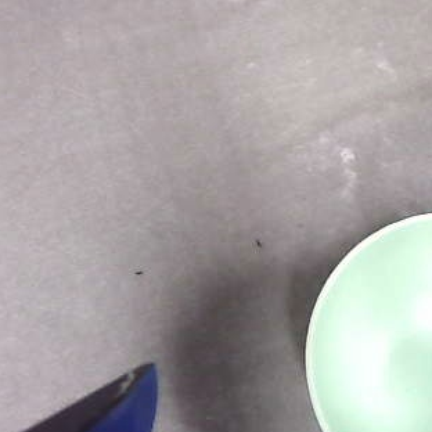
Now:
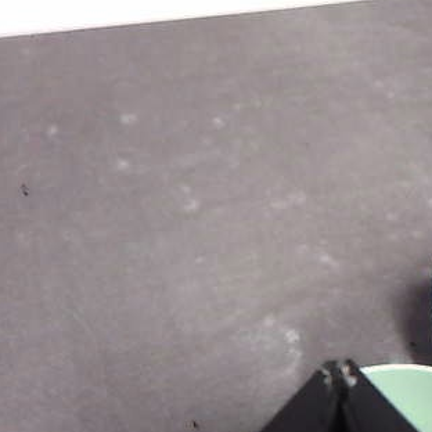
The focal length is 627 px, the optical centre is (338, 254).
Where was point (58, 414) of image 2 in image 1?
[134, 230]
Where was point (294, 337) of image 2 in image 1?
[349, 156]
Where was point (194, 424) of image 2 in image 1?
[257, 243]
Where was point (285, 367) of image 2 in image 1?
[341, 188]
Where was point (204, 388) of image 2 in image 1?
[264, 207]
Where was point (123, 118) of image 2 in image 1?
out of view
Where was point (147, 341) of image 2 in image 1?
[206, 157]
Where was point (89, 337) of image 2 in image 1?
[150, 151]
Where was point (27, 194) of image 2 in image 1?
out of view
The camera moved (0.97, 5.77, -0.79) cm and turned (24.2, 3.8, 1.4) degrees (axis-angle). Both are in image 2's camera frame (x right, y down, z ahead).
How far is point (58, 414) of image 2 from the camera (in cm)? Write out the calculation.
Match in image 1: (134, 230)
Lens distortion: small
Corrected for the turn = (134, 230) rotated by (-24.2, -3.8, -1.4) degrees = (71, 517)
Shift in y = 517 - 414 = 103 px
Pixels from centre = 517 - 254 = 263 px
Depth = (focal length × move down - pixels from centre × move ahead) / shift = (627 × 5.77 - 263 × (-0.79)) / 103 = (3617.79 - (-207.77)) / 103 = 3825.56 / 103 = 37.1 cm
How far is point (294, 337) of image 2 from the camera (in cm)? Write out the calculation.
Match in image 1: (349, 156)
Lens distortion: small
Corrected for the turn = (349, 156) rotated by (-24.2, -3.8, -1.4) degrees = (307, 426)
Shift in y = 426 - 337 = 89 px
Pixels from centre = 426 - 254 = 172 px
Depth = (focal length × move down - pixels from centre × move ahead) / shift = (627 × 5.77 - 172 × (-0.79)) / 89 = (3617.79 - (-135.88)) / 89 = 3753.67 / 89 = 42.2 cm
